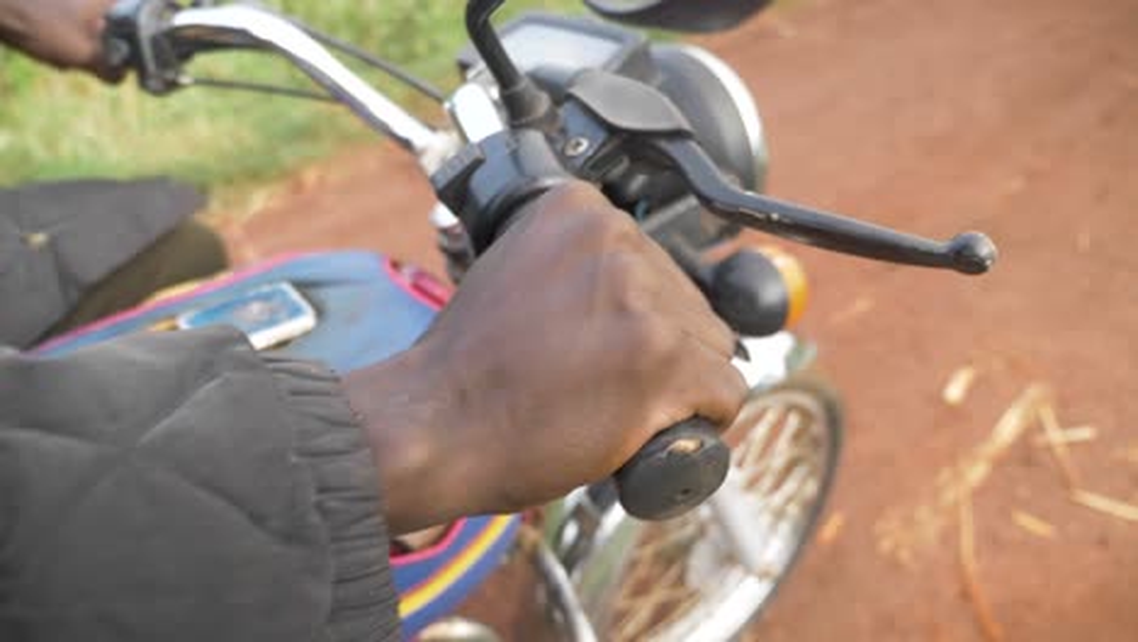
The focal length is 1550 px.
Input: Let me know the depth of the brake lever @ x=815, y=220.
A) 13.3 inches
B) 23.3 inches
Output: B
